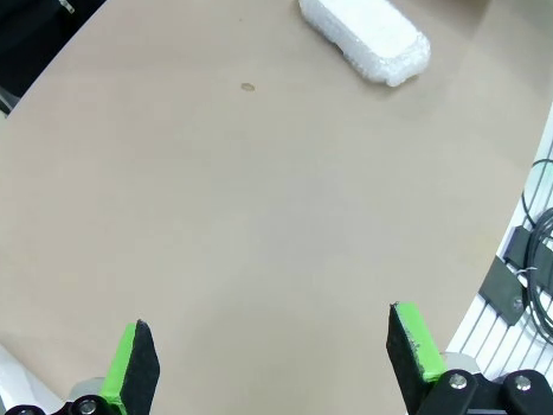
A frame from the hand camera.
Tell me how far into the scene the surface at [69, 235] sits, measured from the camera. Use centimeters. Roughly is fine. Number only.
44

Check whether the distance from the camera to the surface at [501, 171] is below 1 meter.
yes

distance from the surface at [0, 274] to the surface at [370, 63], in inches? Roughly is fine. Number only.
20

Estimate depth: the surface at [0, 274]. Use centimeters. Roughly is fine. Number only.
43

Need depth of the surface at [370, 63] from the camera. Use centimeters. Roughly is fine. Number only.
47

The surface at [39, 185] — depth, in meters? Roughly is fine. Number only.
0.45

